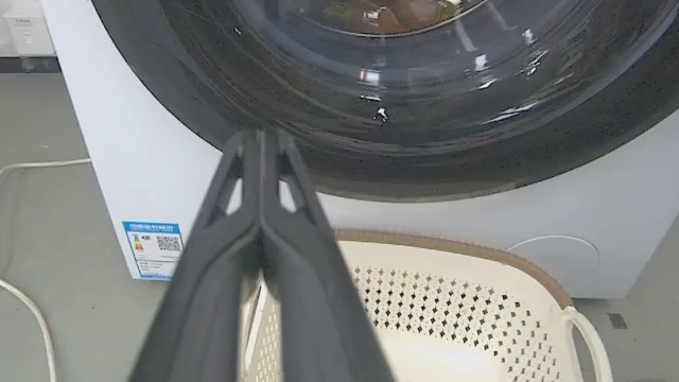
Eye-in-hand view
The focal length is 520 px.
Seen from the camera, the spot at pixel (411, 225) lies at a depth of 0.591 meters.
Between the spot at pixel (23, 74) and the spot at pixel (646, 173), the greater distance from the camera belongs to the spot at pixel (23, 74).
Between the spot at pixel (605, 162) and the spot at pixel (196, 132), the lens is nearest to the spot at pixel (196, 132).
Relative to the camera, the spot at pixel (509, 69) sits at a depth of 0.438 meters.
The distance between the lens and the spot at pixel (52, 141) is 0.909 meters.
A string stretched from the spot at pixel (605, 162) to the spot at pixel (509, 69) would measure 0.159 meters.
